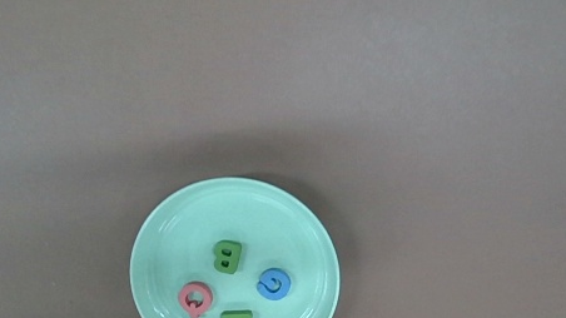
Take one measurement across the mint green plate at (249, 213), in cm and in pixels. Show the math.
Actual size ≈ 19.6 cm
Edge pixels: (130, 276), (338, 276)
Size in pixels = 338 − 130 = 208 px
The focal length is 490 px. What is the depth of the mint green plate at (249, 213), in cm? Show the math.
Distance from the camera = focal length × actual size ÷ size in pixels = 490 × 19.6 ÷ 208 = 46.2 cm
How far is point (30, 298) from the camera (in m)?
0.49
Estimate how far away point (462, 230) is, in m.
0.48
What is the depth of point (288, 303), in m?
0.49
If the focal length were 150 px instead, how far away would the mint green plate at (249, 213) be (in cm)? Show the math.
Distance from the camera = focal length × actual size ÷ size in pixels = 150 × 19.6 ÷ 208 = 14.1 cm
